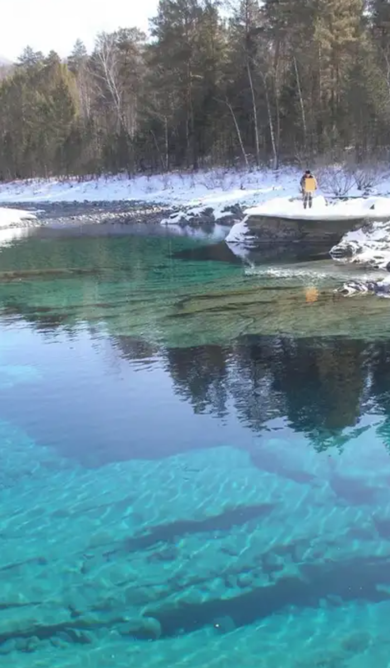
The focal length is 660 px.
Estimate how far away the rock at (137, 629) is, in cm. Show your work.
Opposite edges: (117, 628), (161, 628)
Actual size ≈ 31.2 cm
Size in the image = 161 − 117 = 44 px
Depth = focal length × actual size / size in the image = 660 × 31.2 / 44 = 468.0 cm
